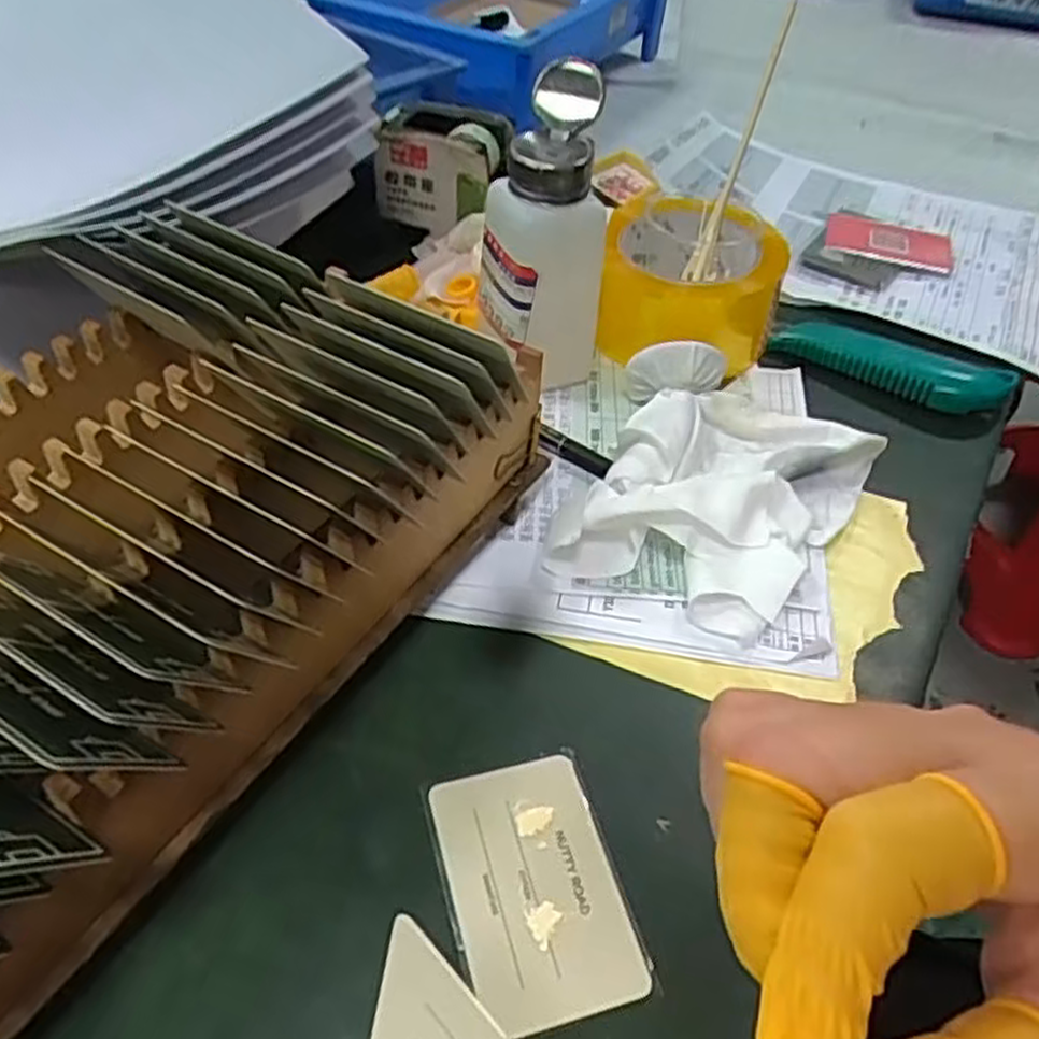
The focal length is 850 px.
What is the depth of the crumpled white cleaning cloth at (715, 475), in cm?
40.3
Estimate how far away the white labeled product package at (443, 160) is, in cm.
54.9
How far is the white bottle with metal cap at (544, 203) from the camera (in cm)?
42.9
